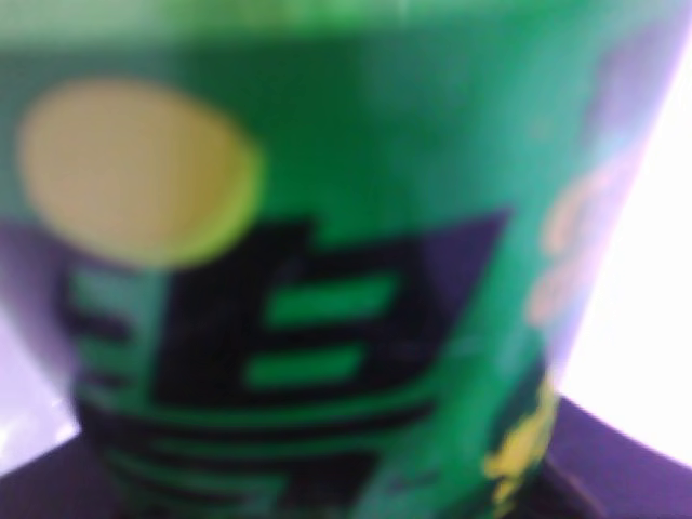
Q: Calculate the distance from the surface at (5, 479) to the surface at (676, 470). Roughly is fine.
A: roughly 8 centimeters
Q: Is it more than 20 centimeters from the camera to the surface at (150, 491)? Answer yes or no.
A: No.
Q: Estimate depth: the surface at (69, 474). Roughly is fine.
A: Somewhere near 6 centimeters.
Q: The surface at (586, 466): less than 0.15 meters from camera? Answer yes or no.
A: Yes.
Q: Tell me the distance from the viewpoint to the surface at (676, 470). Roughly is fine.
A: Approximately 6 centimeters.
